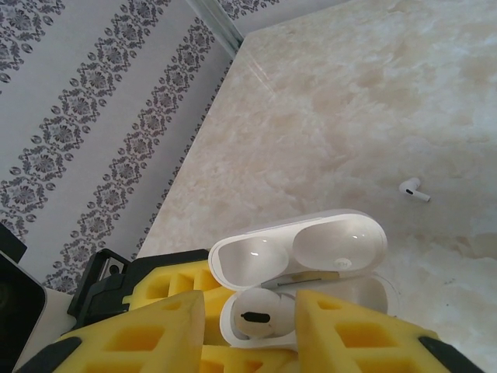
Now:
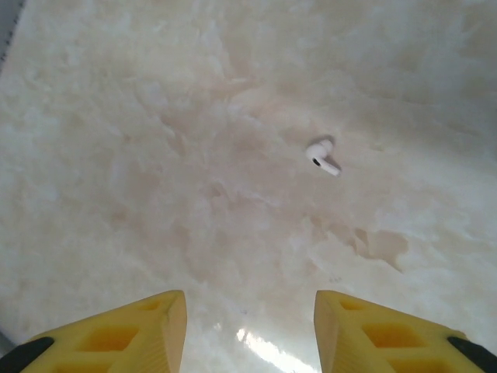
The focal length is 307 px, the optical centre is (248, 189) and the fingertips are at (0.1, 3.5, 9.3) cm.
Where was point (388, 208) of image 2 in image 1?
[480, 216]
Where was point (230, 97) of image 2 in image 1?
[335, 168]
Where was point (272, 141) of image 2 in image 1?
[371, 188]
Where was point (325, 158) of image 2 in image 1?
[416, 189]
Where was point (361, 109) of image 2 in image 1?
[436, 155]
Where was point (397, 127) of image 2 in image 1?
[469, 160]
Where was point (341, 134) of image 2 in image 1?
[424, 173]
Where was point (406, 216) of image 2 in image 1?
out of view
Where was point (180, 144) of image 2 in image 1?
[301, 205]
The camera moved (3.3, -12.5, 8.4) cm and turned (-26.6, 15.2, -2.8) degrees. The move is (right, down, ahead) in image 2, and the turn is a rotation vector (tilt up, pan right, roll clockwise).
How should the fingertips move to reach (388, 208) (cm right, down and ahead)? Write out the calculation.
In image 1: (480, 216)
Lens distortion: small
Corrected for the turn = (480, 216) rotated by (26.6, -15.2, 2.8) degrees = (382, 83)
Disparity in y = 83 - 208 = -125 px
Pixels from centre = 83 - 189 = -106 px
Depth = (focal length * move down - pixels from centre * move ahead) / disparity = (307 * (-12.5) - (-106) * 8.4) / (-125) = (-3837.5 - (-890.4)) / (-125) = -2947.1 / (-125) = 23.6 cm
Right of the camera = (x - centre x) * depth / focal length = (388 - 248) * 23.6 / 307 = 10.8 cm
Down from the camera = (y - centre y) * depth / focal length = (208 - 189) * 23.6 / 307 = 1.5 cm
From the fingertips = (right, down, depth) - fingertips = (10.8, 1.5, 23.6) - (0.1, 3.5, 9.3) = (10.7, -2.0, 14.3) cm
Would closing now pinch that exact spot? no
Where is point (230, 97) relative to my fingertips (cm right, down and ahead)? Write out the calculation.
In image 1: (335, 168)
Lens distortion: small
Corrected for the turn = (335, 168) rotated by (26.6, -15.2, 2.8) degrees = (261, 15)
Disparity in y = 15 - 97 = -82 px
Pixels from centre = 15 - 189 = -174 px
Depth = (focal length * move down - pixels from centre * move ahead) / disparity = (307 * (-12.5) - (-174) * 8.4) / (-82) = (-3837.5 - (-1461.6)) / (-82) = -2375.9 / (-82) = 29.0 cm
Right of the camera = (x - centre x) * depth / focal length = (230 - 248) * 29.0 / 307 = -1.7 cm
Down from the camera = (y - centre y) * depth / focal length = (97 - 189) * 29.0 / 307 = -8.7 cm
From the fingertips = (right, down, depth) - fingertips = (-1.7, -8.7, 29.0) - (0.1, 3.5, 9.3) = (-1.8, -12.2, 19.7) cm
Would closing now pinch that exact spot? no
